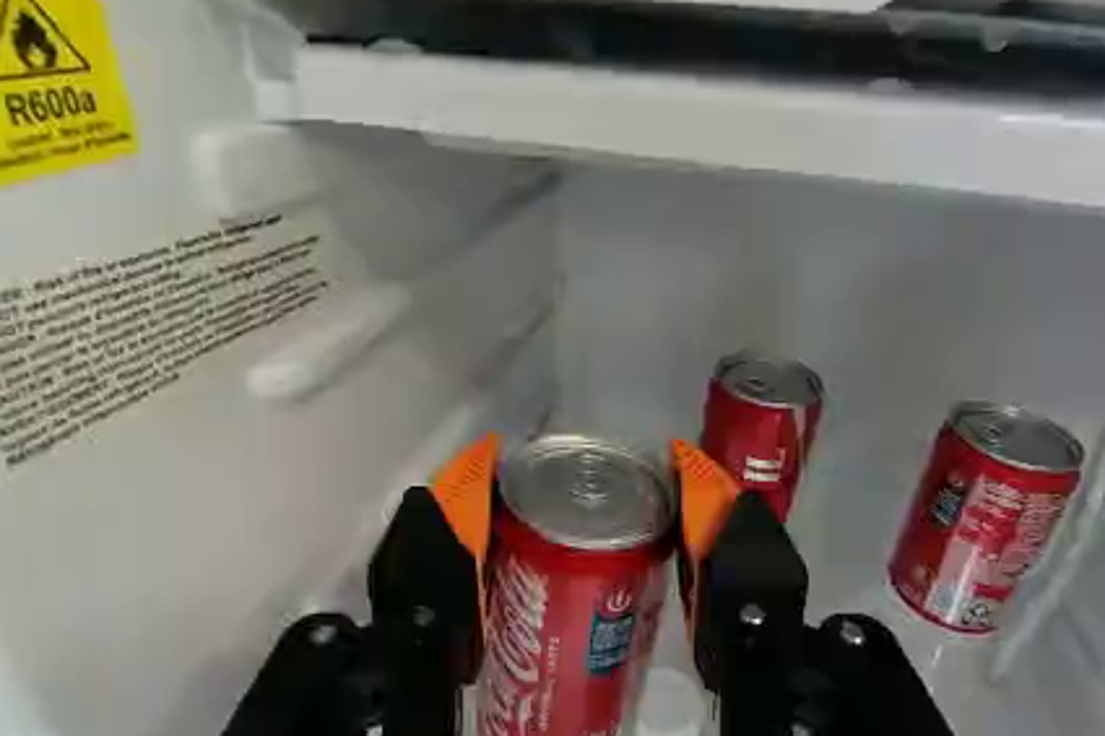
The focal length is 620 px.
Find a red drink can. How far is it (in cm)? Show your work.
Pixel: (763, 412)
Opposite edges: (706, 419), (812, 446)
Apparent span = √((812 − 706)² + (446 − 419)²) = 109 px
Real span ≈ 5.3 cm
Depth = focal length × real span ÷ apparent span = 620 × 5.3 ÷ 109 = 30.1 cm
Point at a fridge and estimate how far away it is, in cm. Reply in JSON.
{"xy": [271, 107], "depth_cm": 15.0}
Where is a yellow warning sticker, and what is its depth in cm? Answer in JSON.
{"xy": [24, 37], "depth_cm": 10.0}
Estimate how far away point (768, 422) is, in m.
0.299
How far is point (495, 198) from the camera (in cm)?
30.1
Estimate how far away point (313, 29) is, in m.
0.145
